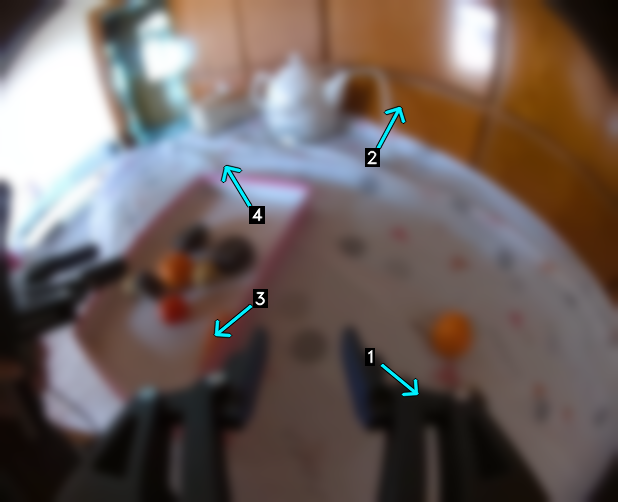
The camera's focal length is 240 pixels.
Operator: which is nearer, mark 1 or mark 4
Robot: Mark 1 sits closer.
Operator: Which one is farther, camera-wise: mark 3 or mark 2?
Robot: The farther one is mark 2.
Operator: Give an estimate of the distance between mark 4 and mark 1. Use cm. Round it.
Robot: Best guess: 44 cm.
